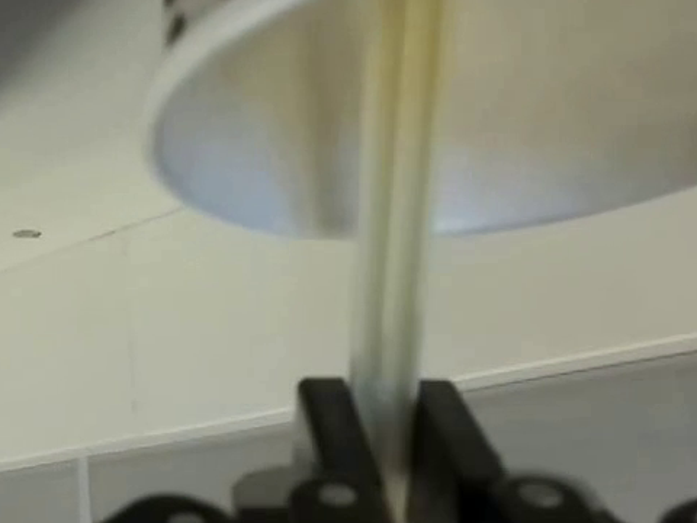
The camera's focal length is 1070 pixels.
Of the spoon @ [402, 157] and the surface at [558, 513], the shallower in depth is the surface at [558, 513].
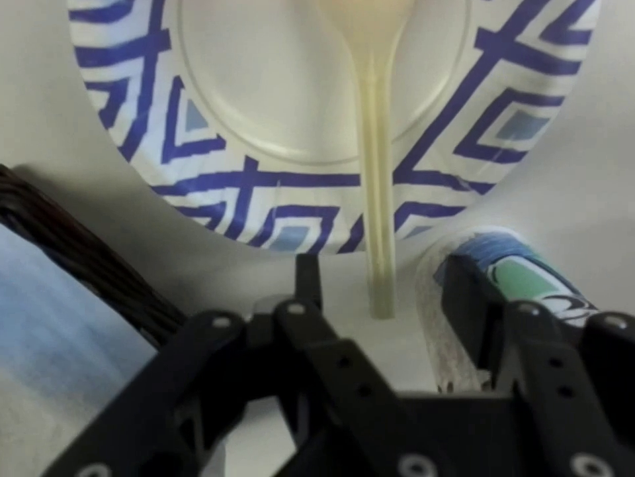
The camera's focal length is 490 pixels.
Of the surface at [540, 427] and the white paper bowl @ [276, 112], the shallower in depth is the surface at [540, 427].
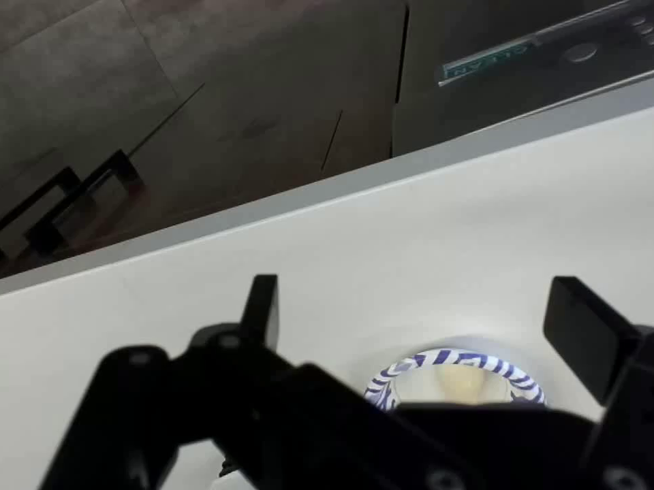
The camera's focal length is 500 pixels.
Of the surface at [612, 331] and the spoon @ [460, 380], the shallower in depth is the surface at [612, 331].
